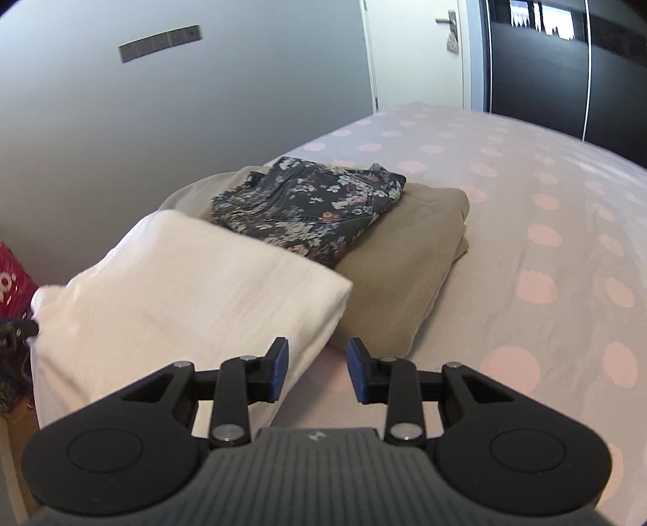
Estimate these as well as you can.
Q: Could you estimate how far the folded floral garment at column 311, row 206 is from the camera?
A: 372 mm
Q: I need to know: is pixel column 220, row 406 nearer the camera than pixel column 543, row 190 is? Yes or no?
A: yes
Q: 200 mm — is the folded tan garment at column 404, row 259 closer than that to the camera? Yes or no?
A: no
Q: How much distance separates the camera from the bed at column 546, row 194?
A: 510 mm
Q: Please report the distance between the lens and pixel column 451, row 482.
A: 39 mm
